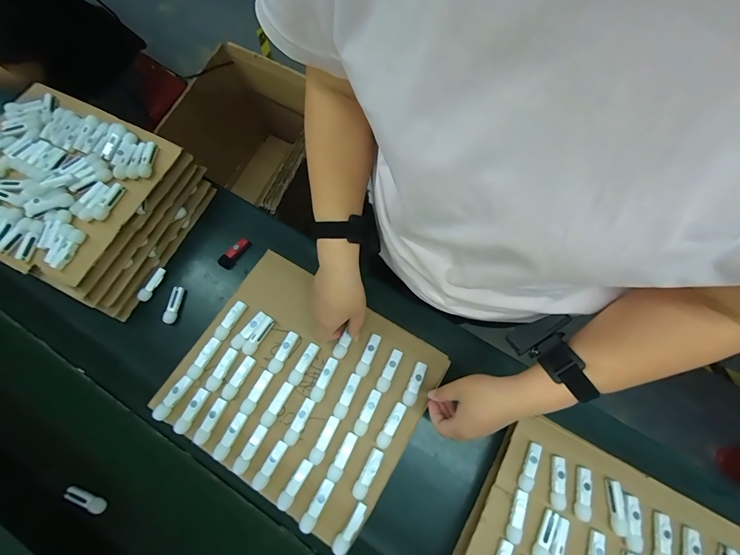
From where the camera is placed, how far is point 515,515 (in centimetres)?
46.7

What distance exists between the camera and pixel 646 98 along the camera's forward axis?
14.9 cm

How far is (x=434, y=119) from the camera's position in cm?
21.4

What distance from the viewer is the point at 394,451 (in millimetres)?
476

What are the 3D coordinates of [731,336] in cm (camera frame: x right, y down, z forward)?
(30.5, 4.9, 28.9)

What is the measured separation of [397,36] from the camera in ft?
0.668

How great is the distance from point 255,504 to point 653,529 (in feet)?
1.861

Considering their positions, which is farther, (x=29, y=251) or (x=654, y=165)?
(x=29, y=251)

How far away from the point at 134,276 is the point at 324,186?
41.7 centimetres

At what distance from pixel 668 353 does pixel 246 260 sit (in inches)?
24.46

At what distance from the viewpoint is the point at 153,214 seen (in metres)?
0.589

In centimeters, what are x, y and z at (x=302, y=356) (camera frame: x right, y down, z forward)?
(-10.0, 11.7, 50.9)

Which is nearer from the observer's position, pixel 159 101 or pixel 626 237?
pixel 626 237

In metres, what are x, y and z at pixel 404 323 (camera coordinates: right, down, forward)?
(0.061, 0.080, 0.598)

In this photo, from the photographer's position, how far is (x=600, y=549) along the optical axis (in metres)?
0.449

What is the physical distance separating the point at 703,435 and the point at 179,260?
5.895ft

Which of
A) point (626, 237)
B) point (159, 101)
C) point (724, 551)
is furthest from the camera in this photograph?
point (159, 101)

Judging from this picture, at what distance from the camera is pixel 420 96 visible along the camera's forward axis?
210 millimetres

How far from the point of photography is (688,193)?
16.2 centimetres

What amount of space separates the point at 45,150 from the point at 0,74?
0.969 feet

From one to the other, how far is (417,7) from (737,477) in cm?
167.9

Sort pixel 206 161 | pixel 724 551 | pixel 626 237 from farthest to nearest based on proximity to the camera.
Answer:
pixel 206 161, pixel 724 551, pixel 626 237

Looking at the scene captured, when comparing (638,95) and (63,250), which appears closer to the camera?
(638,95)
